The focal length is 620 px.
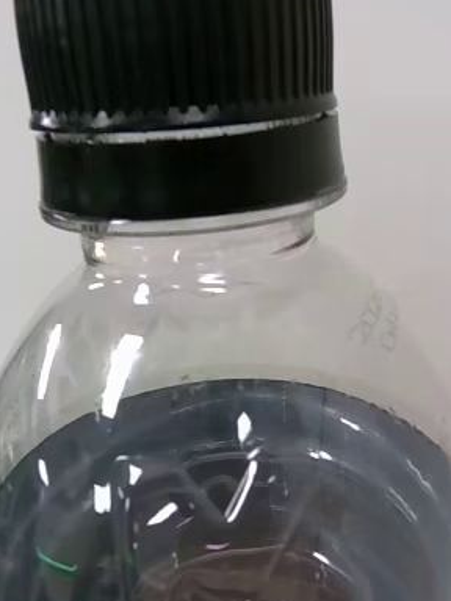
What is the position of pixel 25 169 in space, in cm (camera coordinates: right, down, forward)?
(-16.7, -10.8, 53.2)

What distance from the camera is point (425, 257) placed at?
29.0cm

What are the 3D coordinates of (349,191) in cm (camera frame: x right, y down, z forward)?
(6.2, -5.3, 31.0)

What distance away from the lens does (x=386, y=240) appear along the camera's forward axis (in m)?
0.30

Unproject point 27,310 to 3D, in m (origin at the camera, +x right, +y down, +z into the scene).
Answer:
(-0.195, 0.011, 0.612)

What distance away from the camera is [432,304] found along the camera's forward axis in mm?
293

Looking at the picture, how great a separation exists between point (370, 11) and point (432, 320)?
0.462 ft

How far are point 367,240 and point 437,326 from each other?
0.06m

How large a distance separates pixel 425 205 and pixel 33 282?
0.40m

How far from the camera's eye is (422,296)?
296mm

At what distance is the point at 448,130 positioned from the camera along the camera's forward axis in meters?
0.27

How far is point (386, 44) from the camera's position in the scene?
27.9cm

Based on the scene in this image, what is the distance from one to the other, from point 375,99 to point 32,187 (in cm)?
33.5

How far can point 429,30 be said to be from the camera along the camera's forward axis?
264 mm

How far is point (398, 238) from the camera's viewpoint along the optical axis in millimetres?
298

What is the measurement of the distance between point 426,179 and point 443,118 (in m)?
0.03

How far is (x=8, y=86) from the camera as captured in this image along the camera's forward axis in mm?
516
